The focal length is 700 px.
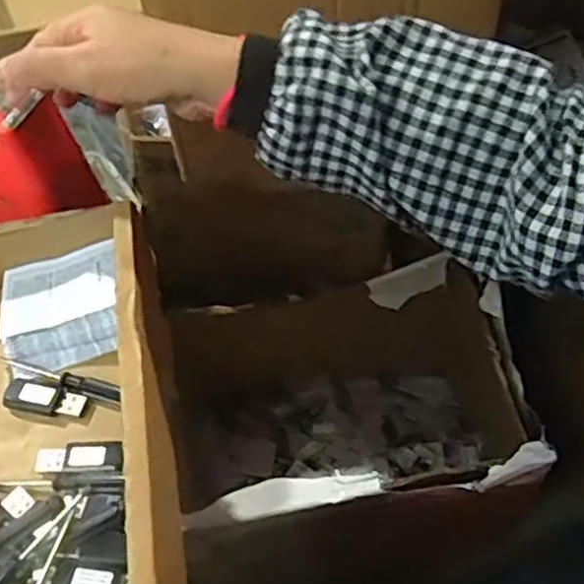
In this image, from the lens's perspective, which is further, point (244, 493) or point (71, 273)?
point (244, 493)

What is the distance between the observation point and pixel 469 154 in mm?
356

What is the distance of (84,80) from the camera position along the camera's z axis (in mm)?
362

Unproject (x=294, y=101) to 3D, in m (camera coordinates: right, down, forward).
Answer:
(0.002, -0.095, 0.349)

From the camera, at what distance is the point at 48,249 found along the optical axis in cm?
41.8

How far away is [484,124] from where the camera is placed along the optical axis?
34.9 centimetres

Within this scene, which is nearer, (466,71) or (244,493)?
(466,71)

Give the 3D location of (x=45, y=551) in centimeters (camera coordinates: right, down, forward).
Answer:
(-11.3, 12.0, 32.6)

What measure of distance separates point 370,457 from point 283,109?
75.0 centimetres

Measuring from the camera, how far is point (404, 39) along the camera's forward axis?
365mm

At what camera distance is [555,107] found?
348mm

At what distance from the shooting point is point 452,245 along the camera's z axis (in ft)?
1.255

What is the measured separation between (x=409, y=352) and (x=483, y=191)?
83.6 centimetres

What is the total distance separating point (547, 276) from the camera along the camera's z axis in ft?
1.108

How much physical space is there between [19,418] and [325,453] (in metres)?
0.696

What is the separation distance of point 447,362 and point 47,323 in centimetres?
88.4

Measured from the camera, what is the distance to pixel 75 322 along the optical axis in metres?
0.396

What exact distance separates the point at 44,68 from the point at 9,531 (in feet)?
0.754

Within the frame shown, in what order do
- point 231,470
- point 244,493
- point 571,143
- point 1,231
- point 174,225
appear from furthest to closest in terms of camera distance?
point 231,470, point 174,225, point 244,493, point 1,231, point 571,143

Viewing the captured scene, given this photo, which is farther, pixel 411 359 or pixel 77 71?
pixel 411 359

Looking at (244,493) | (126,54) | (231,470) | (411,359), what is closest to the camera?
(126,54)

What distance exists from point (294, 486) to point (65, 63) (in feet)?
1.713

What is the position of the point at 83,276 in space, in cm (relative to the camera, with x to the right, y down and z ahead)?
(-12.2, -0.9, 41.2)
